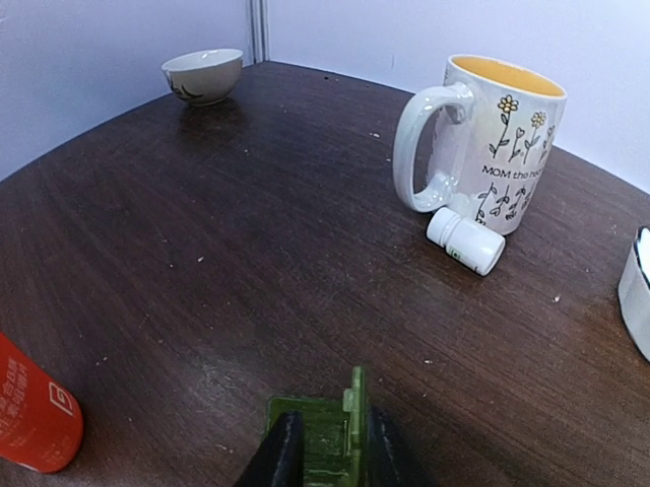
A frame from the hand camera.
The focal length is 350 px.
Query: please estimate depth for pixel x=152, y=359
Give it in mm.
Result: ~170 mm
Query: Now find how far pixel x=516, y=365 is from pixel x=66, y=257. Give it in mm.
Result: ~332 mm
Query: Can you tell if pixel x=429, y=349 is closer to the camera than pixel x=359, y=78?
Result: yes
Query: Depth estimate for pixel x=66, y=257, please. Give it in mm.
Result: ~224 mm
